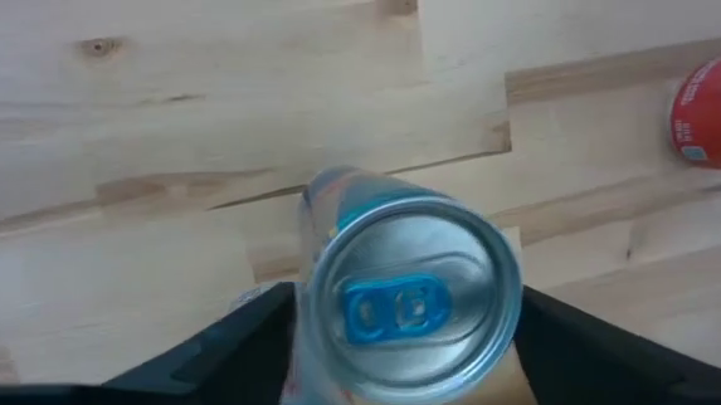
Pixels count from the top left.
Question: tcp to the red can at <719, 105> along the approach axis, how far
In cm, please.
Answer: 12.6 cm

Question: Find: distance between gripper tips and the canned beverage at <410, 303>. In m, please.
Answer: 0.019 m

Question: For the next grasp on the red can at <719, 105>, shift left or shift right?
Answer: Right

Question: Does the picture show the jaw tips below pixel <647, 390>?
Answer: No

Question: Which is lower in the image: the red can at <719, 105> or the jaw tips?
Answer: The jaw tips

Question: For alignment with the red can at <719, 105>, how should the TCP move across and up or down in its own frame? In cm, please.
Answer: 17.5 cm to the right and 4.5 cm up

